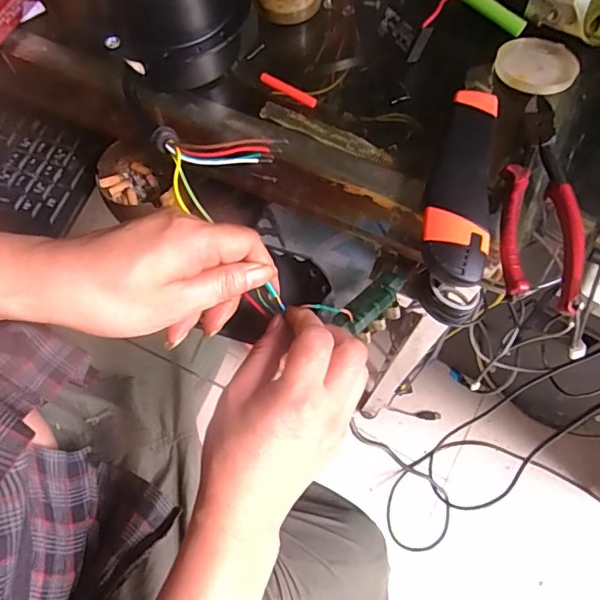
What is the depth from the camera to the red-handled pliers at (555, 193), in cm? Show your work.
Opposite edges: (536, 97), (571, 315)
Actual size parallel to the image plane ≈ 13.8 cm
Size in the image = sqrt((571 - 536)^2 + (315 - 97)^2) = 221 px
Focal length ≈ 490 px
Depth = focal length * actual size / size in the image = 490 * 13.8 / 221 = 30.6 cm
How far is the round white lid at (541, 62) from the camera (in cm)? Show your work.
Opposite edges: (492, 66), (580, 66)
Actual size parallel to the image plane ≈ 6.2 cm
Size in the image = 580 - 492 = 88 px
Depth = focal length * actual size / size in the image = 490 * 6.2 / 88 = 34.5 cm
